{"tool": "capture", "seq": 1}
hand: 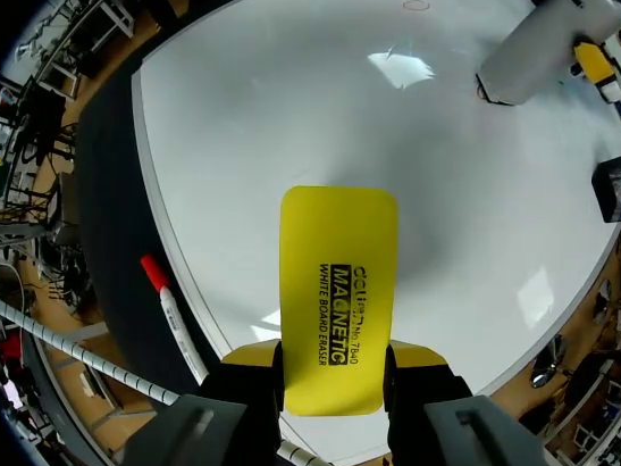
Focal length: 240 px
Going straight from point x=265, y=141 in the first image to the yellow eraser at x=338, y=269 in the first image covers fourteen centimetres.
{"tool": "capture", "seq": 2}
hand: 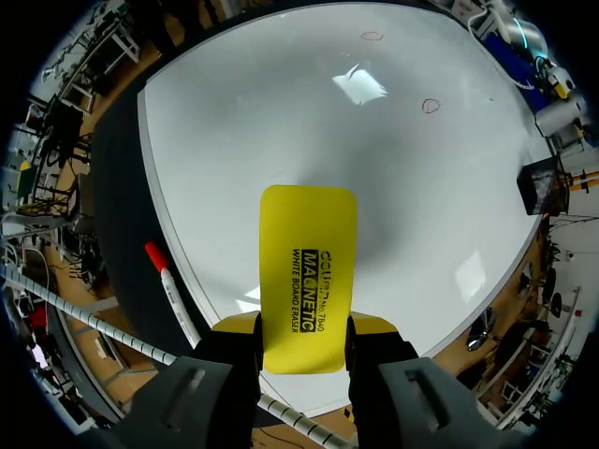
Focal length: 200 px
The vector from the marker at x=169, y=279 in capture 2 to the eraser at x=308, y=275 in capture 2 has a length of eighteen centimetres.
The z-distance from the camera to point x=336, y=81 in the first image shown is eighteen centimetres.
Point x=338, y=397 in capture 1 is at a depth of nine centimetres.
